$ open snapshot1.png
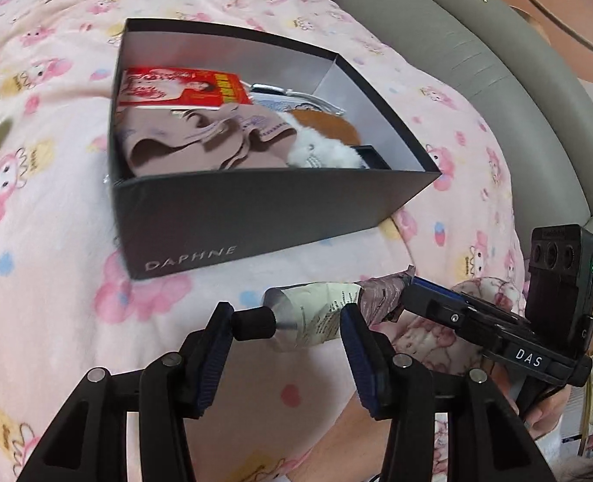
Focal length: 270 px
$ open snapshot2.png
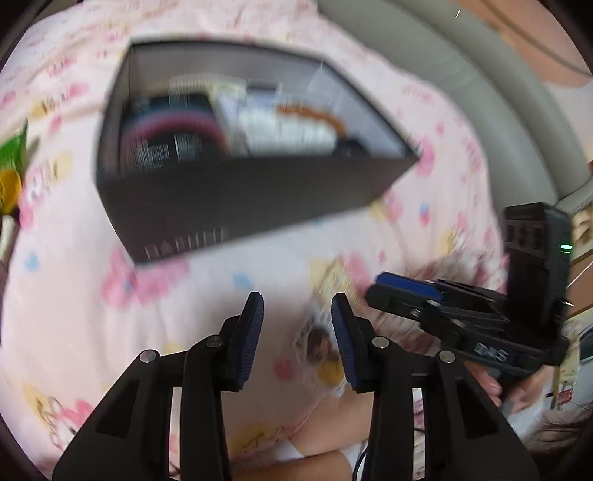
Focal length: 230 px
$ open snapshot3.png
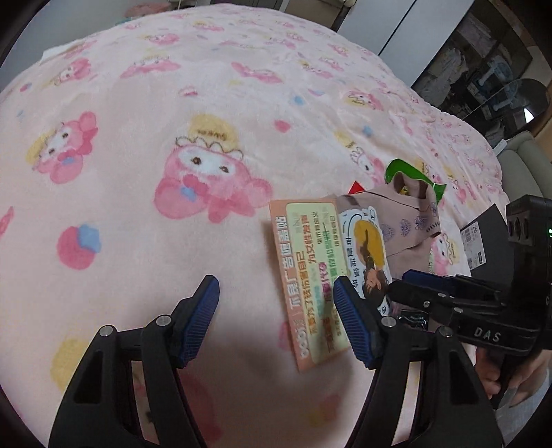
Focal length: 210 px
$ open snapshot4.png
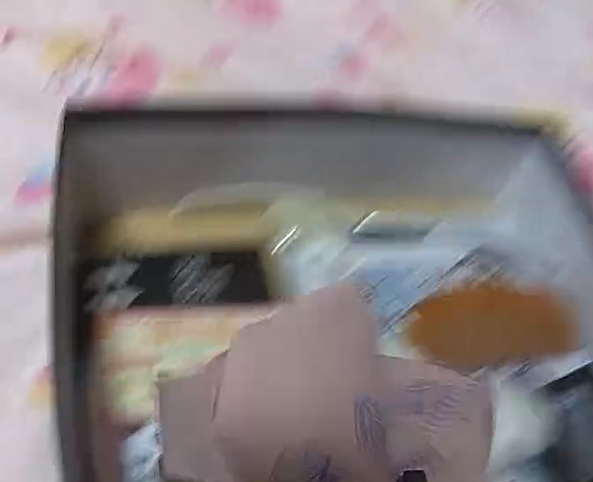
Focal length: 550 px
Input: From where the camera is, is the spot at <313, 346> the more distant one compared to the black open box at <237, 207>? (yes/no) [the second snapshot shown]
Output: Yes.
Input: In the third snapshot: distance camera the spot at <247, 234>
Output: About 13.7 centimetres.
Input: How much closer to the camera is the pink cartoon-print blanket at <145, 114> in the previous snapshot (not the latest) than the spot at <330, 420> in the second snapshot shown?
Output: 2.5 centimetres.
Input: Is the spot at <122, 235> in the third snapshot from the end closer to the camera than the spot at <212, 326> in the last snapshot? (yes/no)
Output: Yes.
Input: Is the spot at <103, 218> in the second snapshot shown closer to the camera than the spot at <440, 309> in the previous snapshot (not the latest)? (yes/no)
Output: No.
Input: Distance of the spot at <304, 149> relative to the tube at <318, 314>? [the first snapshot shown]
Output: About 15.0 centimetres.
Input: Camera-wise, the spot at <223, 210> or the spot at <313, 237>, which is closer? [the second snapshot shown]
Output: The spot at <223, 210>.
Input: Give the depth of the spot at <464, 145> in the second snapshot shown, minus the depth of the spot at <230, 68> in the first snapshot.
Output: 8.4 centimetres.
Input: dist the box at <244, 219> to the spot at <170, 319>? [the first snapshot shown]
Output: About 8.8 centimetres.
